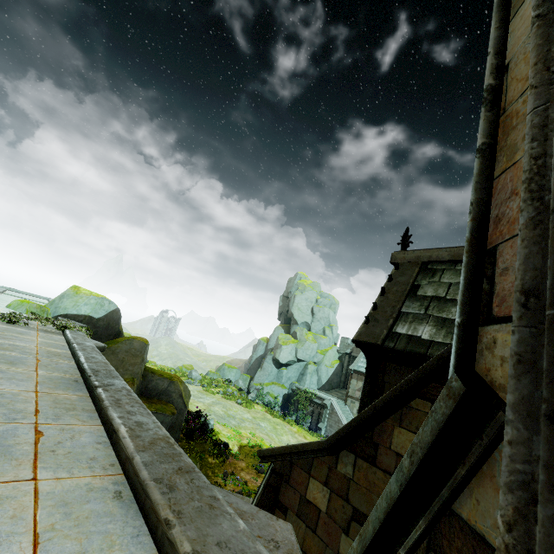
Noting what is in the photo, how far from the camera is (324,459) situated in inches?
238

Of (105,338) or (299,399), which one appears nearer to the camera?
(105,338)

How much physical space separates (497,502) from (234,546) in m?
1.96

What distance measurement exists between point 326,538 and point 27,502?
5.47 metres

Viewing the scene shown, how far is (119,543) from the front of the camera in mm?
2135

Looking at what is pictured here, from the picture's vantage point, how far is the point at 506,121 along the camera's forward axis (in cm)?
169

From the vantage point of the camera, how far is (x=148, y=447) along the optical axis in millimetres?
3238

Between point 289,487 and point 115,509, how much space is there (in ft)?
16.8

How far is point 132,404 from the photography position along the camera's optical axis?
449 cm

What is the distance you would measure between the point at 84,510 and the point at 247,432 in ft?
74.6

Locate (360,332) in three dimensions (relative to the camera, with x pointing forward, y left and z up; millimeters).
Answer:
(7035, -2122, -1418)

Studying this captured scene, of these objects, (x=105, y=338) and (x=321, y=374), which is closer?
(x=105, y=338)

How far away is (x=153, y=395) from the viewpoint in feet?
48.7

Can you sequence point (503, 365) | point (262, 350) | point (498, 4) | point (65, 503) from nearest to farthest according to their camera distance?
1. point (503, 365)
2. point (498, 4)
3. point (65, 503)
4. point (262, 350)

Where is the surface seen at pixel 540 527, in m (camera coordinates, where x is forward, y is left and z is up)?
(0.48, -0.45, -0.43)

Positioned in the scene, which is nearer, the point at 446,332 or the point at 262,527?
the point at 262,527

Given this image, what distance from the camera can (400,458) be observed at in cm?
505

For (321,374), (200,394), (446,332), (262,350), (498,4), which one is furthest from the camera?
(262,350)

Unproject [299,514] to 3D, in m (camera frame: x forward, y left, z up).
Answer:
(5.98, -0.50, -5.13)

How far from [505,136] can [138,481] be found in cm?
400

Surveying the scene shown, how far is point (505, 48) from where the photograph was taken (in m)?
1.91

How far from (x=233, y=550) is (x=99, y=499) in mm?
1374

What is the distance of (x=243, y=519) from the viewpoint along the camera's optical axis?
2477 millimetres
